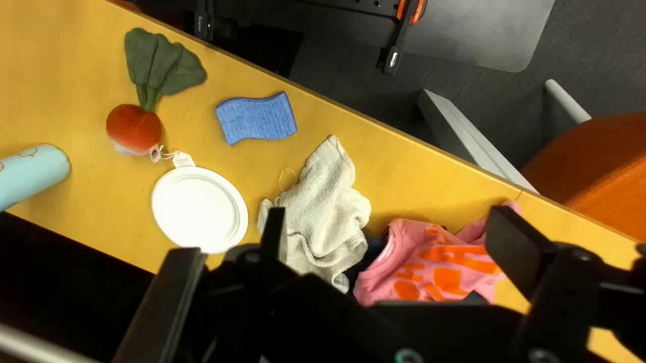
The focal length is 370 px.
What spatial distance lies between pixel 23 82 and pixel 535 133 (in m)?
1.465

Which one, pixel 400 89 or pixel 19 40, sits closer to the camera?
pixel 19 40

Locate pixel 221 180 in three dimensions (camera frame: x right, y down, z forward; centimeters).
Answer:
(-16.7, -0.4, 61.0)

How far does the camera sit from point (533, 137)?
1357 millimetres

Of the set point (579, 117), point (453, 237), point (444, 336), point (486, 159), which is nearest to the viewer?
point (444, 336)

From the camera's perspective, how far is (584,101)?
4.222 feet

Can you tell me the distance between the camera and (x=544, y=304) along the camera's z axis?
0.266ft

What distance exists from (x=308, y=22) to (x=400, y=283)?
0.396m

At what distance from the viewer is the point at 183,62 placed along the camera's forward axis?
0.537 metres

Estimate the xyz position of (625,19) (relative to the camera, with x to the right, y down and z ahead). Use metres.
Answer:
(0.949, -0.513, 1.166)

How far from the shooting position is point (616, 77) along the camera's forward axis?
1.242m

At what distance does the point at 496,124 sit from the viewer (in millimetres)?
1353

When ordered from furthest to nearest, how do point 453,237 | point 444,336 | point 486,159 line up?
point 486,159 → point 453,237 → point 444,336

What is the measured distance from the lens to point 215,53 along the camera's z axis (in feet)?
1.754

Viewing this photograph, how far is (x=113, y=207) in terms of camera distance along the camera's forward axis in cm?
67.7

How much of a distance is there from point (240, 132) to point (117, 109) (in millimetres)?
184

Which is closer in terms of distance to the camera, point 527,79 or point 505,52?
point 505,52

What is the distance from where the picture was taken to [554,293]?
0.280 ft

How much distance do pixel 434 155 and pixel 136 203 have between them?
0.521 metres

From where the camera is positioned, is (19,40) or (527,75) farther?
(527,75)

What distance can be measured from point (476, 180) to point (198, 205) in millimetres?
456

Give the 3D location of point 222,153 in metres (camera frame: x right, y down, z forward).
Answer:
(-0.162, -0.048, 0.598)

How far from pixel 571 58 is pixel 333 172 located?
3.724ft
